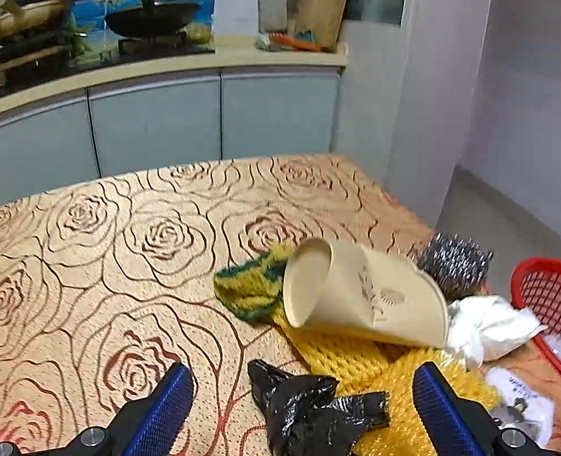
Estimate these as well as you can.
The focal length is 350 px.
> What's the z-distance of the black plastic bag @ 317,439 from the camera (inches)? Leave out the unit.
4.7
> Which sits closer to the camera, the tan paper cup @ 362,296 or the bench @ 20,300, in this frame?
tan paper cup
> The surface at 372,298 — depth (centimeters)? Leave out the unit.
18.5
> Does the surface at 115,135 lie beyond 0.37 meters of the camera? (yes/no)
Yes.
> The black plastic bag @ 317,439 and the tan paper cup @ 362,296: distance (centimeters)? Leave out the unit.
7.8
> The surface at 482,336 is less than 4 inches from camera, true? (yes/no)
No.
